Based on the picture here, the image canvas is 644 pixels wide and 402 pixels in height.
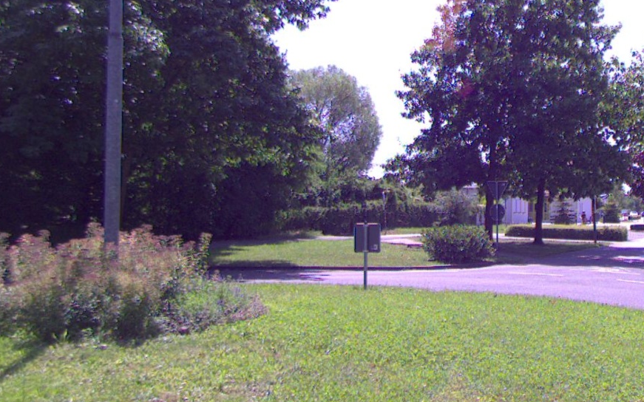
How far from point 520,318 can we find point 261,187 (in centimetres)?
2685

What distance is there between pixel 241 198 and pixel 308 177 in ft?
24.1

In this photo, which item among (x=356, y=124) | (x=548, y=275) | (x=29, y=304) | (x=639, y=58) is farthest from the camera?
(x=356, y=124)

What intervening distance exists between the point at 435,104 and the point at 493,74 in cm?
306

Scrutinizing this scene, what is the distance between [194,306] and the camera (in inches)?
279

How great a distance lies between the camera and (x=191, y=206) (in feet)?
103

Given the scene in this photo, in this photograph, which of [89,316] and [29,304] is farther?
[89,316]

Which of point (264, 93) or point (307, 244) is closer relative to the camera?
point (264, 93)

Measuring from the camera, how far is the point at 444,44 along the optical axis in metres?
32.0

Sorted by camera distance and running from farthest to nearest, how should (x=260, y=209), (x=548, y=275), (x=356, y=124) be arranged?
1. (x=356, y=124)
2. (x=260, y=209)
3. (x=548, y=275)

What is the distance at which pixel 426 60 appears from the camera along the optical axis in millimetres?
35506

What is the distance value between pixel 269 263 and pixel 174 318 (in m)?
13.6

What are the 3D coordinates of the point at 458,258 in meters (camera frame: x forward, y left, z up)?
(21.71, -4.10, -1.68)

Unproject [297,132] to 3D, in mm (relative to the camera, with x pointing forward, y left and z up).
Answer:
(21130, 623, 1866)

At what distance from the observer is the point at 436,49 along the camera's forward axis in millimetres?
31996

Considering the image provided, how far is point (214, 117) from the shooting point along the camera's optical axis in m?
18.8

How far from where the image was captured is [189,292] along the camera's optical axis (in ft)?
24.3

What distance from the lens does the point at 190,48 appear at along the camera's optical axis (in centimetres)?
2110

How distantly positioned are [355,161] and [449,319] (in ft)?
136

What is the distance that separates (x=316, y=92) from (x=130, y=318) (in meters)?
47.5

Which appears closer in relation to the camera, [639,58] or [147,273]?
[147,273]

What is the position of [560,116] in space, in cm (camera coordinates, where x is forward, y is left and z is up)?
(2633, -893, 307)

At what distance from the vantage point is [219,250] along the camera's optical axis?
24564 millimetres
